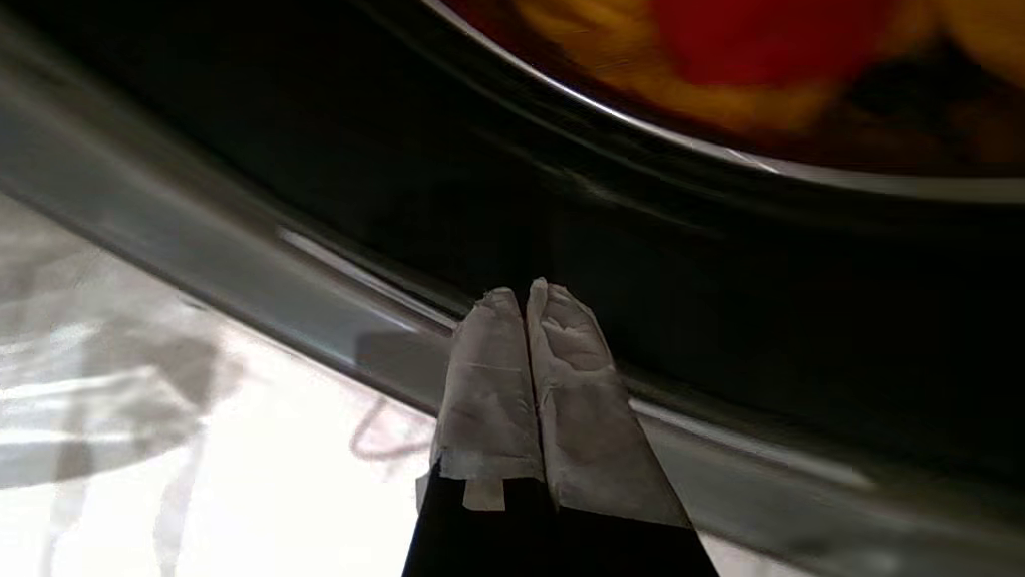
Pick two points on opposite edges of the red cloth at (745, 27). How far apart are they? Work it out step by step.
True size: about 9.2 cm
Endpoints: (659, 27), (884, 27)
Size in the image = 884 - 659 = 225 px
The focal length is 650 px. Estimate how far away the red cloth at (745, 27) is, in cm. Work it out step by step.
Depth = focal length * true size / size in the image = 650 * 9.2 / 225 = 26.6 cm
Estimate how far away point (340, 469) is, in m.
0.571
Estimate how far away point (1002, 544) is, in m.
0.218
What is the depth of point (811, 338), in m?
0.220
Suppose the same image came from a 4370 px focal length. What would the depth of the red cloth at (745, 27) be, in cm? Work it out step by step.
Depth = focal length * true size / size in the image = 4370 * 9.2 / 225 = 178.7 cm
